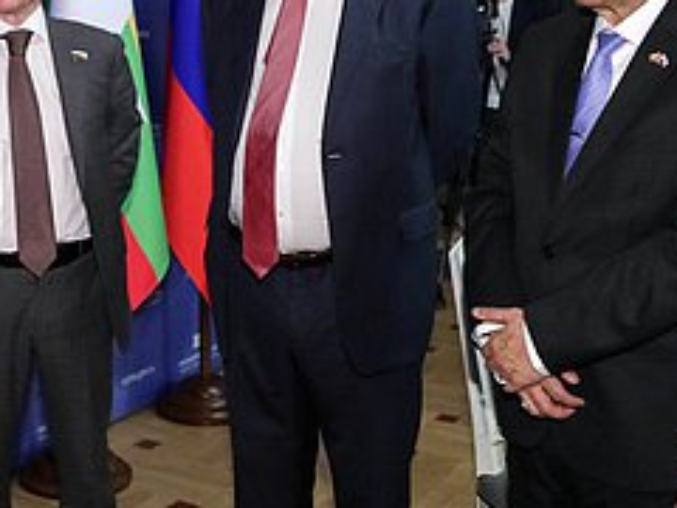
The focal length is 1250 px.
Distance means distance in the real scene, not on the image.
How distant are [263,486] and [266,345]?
277mm

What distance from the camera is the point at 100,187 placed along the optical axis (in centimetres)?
273

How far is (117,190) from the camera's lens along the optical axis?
9.24 ft

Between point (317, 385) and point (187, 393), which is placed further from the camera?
point (187, 393)

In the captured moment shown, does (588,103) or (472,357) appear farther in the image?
(472,357)

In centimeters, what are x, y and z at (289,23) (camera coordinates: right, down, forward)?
(-9, -44, 238)

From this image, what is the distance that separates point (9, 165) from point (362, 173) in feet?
2.63

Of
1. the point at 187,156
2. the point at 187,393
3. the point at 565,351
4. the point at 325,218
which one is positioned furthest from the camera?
the point at 187,393

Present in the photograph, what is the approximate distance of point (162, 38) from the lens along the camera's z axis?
435 cm

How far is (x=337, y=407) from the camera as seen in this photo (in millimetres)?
2404

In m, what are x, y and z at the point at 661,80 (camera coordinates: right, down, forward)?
(0.49, -0.27, 2.01)

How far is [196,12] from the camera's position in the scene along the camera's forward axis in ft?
12.7

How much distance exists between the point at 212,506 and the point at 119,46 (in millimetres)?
1468

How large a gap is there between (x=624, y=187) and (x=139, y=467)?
2.35m

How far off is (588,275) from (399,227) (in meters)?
0.45

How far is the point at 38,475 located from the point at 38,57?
5.10 ft

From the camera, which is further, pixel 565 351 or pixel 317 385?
pixel 317 385

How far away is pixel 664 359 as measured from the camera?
2030 millimetres

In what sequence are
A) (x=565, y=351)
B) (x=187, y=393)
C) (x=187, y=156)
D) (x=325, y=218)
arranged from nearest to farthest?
(x=565, y=351) → (x=325, y=218) → (x=187, y=156) → (x=187, y=393)

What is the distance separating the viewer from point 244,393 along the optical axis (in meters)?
2.47

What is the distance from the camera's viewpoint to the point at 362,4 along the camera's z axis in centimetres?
234

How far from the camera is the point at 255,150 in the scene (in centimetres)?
237

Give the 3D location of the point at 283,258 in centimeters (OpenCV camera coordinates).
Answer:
(-10, 1, 238)
